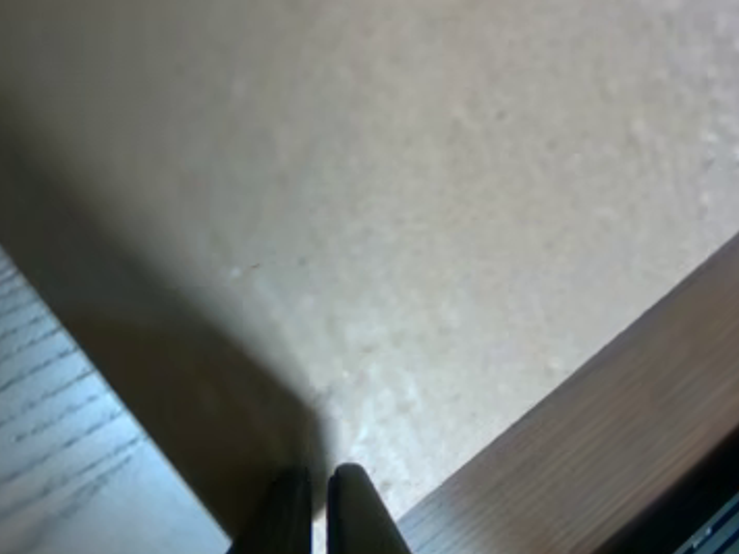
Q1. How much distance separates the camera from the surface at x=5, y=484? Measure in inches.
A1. Approximately 6.9 in.

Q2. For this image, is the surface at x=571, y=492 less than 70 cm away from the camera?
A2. yes

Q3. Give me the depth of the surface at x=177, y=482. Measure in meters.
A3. It's 0.204 m away.

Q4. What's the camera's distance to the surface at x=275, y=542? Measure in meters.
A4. Maybe 0.070 m.

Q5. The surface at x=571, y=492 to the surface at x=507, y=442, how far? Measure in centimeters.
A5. My estimate is 5.5 cm.

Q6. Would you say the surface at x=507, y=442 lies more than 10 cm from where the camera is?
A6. yes

